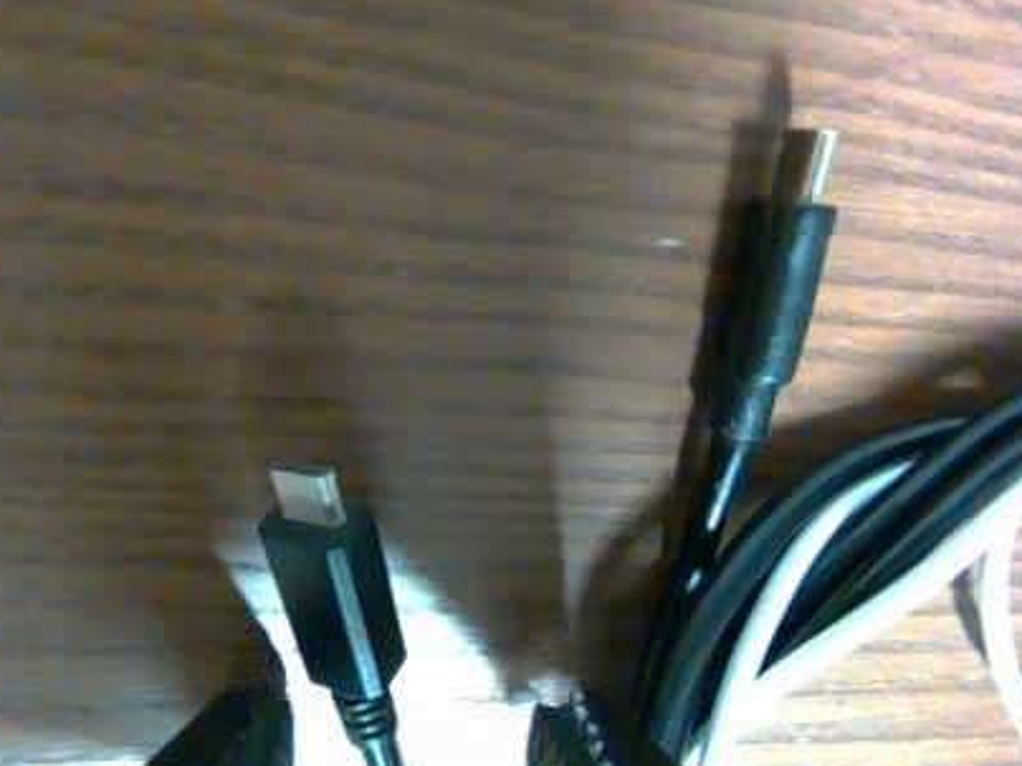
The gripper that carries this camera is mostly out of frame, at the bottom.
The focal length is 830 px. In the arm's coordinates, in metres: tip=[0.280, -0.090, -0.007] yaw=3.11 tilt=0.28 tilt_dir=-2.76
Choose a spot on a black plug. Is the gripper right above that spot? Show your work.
Black plug: pixel (320, 532)
Going straight down, the gripper lands at: (404, 738)
Gap right in the image ≈ -0.009 m
Gap up in the image ≈ 0.029 m
Image right, in the arm's axes = (cos(yaw), sin(yaw)) = (cos(3.11), sin(3.11)) = (-1.000, 0.032)
Image up, in the arm's axes = (-sin(yaw), cos(yaw)) = (-0.032, -1.000)
Move = gap right × image right + gap up × image up = -0.009 × (-1.000, 0.032) + 0.029 × (-0.032, -1.000) = (0.008, -0.029) m
Goal = tip + move = (0.280, -0.090) + (0.008, -0.029) = (0.288, -0.119) m
Distance to move = √(0.008² + (-0.029)²) = 0.030 m
Lined up (within 0.02 m)? 0.030 ≥ 0.02, so no
